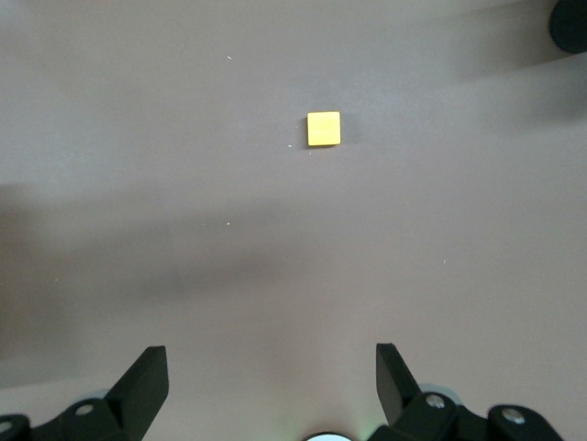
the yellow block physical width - 49 mm.
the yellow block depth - 557 mm.
